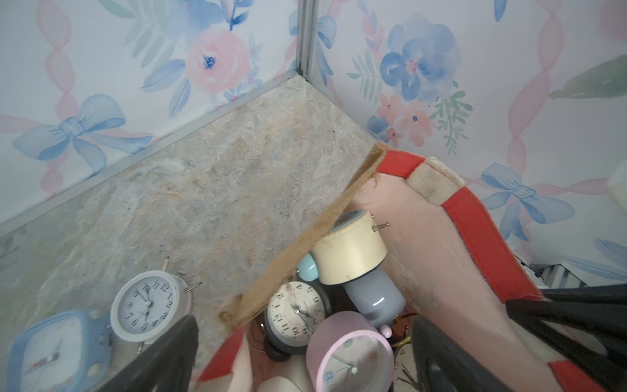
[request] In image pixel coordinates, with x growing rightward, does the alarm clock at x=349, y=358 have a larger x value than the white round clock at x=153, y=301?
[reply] Yes
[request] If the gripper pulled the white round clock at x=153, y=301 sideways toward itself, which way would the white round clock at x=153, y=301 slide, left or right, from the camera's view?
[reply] Right
